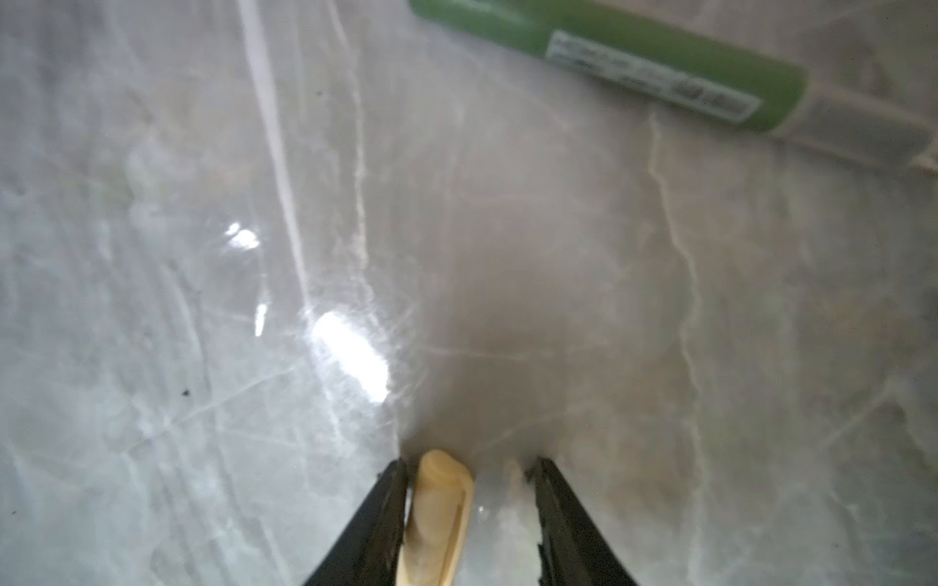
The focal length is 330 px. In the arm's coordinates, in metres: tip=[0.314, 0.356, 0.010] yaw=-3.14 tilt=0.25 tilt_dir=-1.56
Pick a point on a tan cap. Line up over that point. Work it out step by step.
Tan cap: at (440, 489)
Going straight down, the gripper lands at: (468, 479)
Gap right in the picture ≈ -0.008 m
Gap up in the picture ≈ 0.002 m
Picture right, in the arm's axes = (cos(yaw), sin(yaw)) = (cos(-3.14), sin(-3.14)) = (-1.000, -0.002)
Picture up, in the arm's axes = (-sin(yaw), cos(yaw)) = (0.002, -1.000)
Move = gap right × picture right + gap up × picture up = -0.008 × (-1.000, -0.002) + 0.002 × (0.002, -1.000) = (0.008, -0.002) m
New position = tip + move = (0.314, 0.356) + (0.008, -0.002) = (0.322, 0.354) m
Length of the move = √(0.008² + (-0.002)²) = 0.008 m
Lined up to begin with (within 0.02 m)? 0.008 < 0.02, so yes
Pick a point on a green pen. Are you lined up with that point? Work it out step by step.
Green pen: at (659, 66)
Going straight down, the gripper lands at: (468, 479)
Gap right in the picture ≈ 0.038 m
Gap up in the picture ≈ 0.098 m
Picture right, in the arm's axes = (cos(yaw), sin(yaw)) = (cos(-3.14), sin(-3.14)) = (-1.000, -0.002)
Picture up, in the arm's axes = (-sin(yaw), cos(yaw)) = (0.002, -1.000)
Move = gap right × picture right + gap up × picture up = 0.038 × (-1.000, -0.002) + 0.098 × (0.002, -1.000) = (-0.038, -0.098) m
New position = tip + move = (0.314, 0.356) + (-0.038, -0.098) = (0.276, 0.258) m
Length of the move = √((-0.038)² + (-0.098)²) = 0.105 m
Lined up (within 0.02 m)? 0.105 ≥ 0.02, so no
